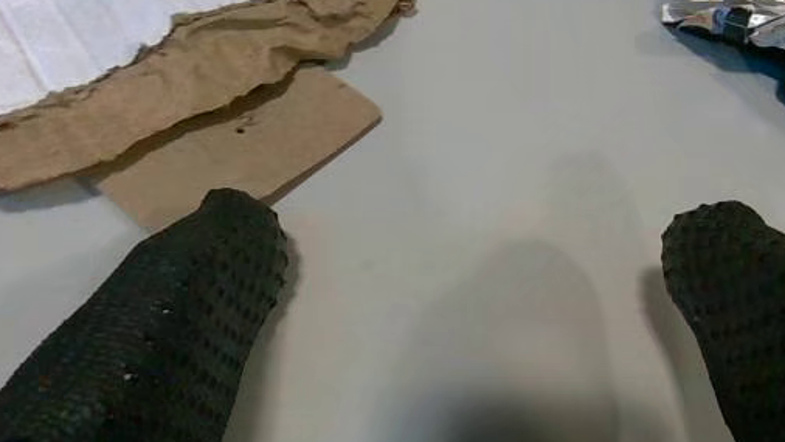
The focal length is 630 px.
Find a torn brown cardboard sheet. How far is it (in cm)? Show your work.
Position in the image: (258, 146)
Opposite edges: (123, 209), (364, 98)
Size in pixels = √((364 - 123)² + (209 - 98)²) = 265 px
Real size ≈ 5.2 cm
Depth = focal length · real size / size in pixels = 630 · 5.2 / 265 = 12.4 cm
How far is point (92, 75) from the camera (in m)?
0.11
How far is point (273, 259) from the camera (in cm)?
9.6
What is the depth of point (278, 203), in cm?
11.2
